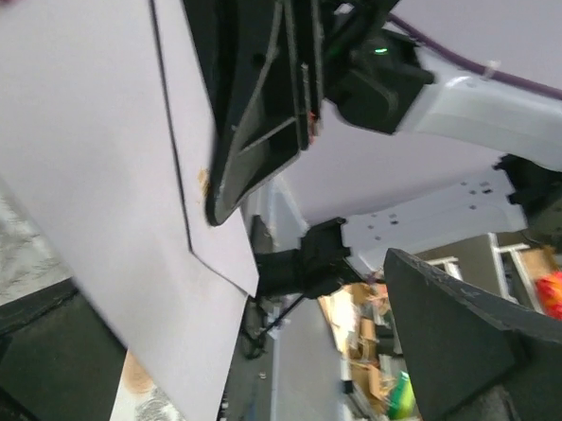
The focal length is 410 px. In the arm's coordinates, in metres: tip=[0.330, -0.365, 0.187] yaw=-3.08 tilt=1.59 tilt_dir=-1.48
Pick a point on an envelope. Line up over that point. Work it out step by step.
Envelope: pixel (70, 92)
Where the gripper would land: (181, 277)
Error right in the image ≈ -0.082 m
Error up in the image ≈ -0.003 m
Image right, in the arm's axes = (cos(yaw), sin(yaw)) = (cos(-3.08), sin(-3.08)) = (-0.998, -0.062)
Image up, in the arm's axes = (-sin(yaw), cos(yaw)) = (0.062, -0.998)
Move = error right · image right + error up · image up = -0.082 · (-0.998, -0.062) + (-0.003) · (0.062, -0.998) = (0.082, 0.008) m
Target = tip + move = (0.330, -0.365) + (0.082, 0.008) = (0.412, -0.357) m
Distance to move = √(0.082² + 0.008²) = 0.082 m
Lined up to begin with (within 0.02 m)? 0.082 ≥ 0.02, so no
